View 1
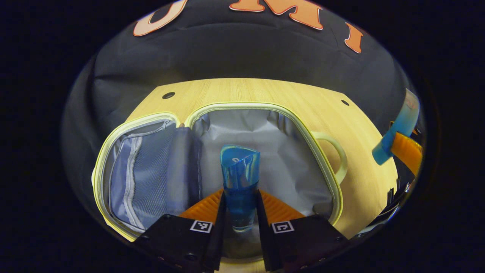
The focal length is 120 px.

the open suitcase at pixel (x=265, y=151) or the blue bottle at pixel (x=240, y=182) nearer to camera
the blue bottle
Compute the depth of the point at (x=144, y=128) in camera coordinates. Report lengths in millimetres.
232 mm
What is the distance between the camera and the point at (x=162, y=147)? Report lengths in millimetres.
208 mm
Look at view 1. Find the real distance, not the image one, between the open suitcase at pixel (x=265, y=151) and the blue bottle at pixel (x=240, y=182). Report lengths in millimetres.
154 mm
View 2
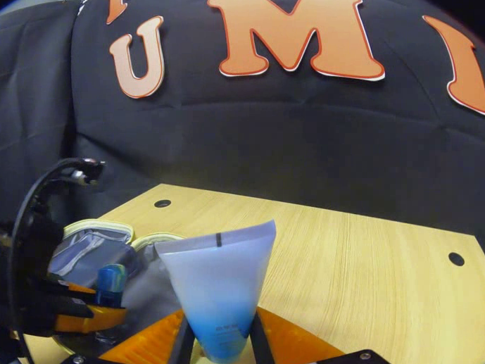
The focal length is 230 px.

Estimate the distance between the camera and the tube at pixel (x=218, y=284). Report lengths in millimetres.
84 mm
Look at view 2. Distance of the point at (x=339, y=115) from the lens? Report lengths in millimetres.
431 mm
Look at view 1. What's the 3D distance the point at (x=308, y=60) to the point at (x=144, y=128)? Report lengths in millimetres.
709 mm
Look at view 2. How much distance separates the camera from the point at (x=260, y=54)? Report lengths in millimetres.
425 mm
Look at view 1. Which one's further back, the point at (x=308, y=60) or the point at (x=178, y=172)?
the point at (x=308, y=60)
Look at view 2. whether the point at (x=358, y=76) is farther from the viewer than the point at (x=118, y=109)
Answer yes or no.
no
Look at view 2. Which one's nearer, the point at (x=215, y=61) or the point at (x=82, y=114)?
the point at (x=215, y=61)
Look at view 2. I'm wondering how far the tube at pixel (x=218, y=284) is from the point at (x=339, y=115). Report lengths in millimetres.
458 mm
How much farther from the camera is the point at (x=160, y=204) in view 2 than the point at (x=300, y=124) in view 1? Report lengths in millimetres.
433 mm
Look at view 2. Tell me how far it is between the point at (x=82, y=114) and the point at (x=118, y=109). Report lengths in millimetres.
274 mm
